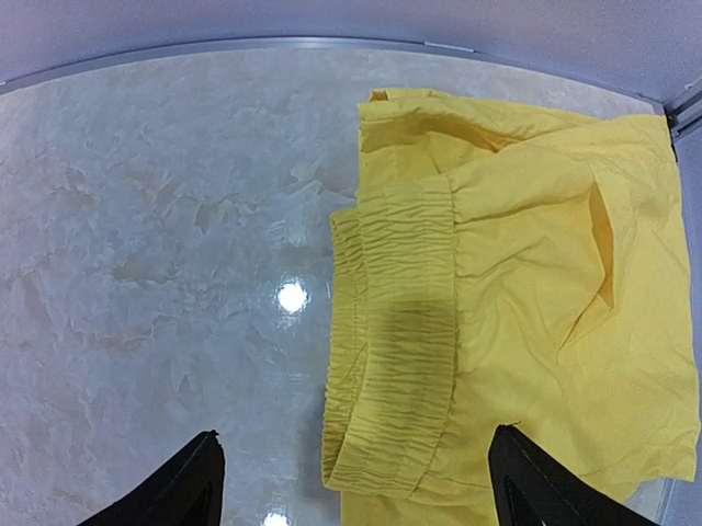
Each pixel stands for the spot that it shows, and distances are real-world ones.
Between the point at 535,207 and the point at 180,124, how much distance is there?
0.248 meters

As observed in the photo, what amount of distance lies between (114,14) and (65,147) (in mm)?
122

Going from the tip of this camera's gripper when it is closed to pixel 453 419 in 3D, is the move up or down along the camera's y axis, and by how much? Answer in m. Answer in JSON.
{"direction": "down", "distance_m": 0.028}

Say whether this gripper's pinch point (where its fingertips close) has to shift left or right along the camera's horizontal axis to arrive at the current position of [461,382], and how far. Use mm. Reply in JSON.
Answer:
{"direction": "right", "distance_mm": 55}

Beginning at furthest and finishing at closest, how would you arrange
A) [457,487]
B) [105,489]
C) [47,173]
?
1. [47,173]
2. [105,489]
3. [457,487]

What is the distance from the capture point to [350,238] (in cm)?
21.0

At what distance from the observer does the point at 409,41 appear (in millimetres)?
278

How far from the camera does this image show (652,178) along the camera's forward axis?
188 mm

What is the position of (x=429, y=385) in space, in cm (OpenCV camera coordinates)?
(3.8, 6.2, 17.7)

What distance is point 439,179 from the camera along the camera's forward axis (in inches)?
7.06

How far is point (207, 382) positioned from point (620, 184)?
28.0 cm

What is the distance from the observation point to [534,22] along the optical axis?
226 mm

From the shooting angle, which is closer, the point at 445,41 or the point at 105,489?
the point at 105,489

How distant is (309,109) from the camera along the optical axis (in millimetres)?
251

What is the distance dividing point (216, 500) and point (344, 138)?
0.734 ft

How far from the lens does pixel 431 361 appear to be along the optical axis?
0.180 m

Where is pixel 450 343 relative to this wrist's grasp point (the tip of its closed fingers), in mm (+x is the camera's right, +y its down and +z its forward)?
(49, -11, 91)

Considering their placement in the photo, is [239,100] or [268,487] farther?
[239,100]

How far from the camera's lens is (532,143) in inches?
7.27

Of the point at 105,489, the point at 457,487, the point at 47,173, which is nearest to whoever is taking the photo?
the point at 457,487

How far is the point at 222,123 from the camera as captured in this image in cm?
24.9

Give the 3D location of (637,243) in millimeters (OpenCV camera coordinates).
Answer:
(187, -12, 197)

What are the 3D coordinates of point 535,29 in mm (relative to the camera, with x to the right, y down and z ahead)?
(145, -184, 233)

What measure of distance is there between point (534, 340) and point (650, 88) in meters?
0.298

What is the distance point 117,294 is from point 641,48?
0.461 metres

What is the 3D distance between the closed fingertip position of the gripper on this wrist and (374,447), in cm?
9.1

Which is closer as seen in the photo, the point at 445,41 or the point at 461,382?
the point at 461,382
